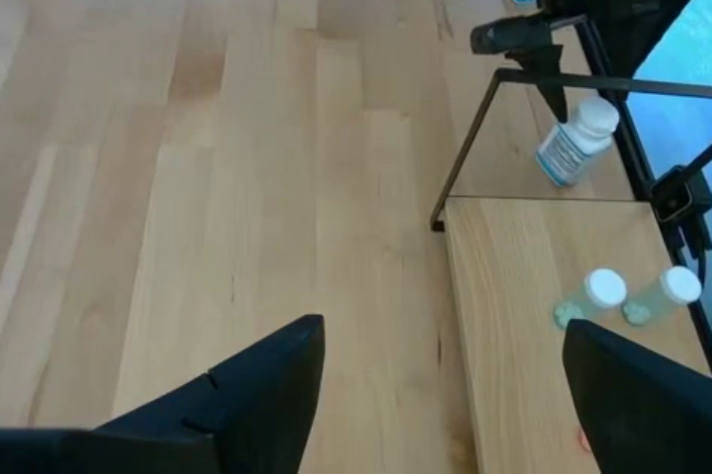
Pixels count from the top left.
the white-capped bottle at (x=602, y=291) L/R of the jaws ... Right.
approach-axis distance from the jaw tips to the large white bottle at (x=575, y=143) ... 367 millimetres.
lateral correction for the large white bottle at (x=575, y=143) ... Right by 151 millimetres.
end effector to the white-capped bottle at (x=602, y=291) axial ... 199 millimetres.
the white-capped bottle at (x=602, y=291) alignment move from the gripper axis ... Right by 122 millimetres, down by 76 millimetres.
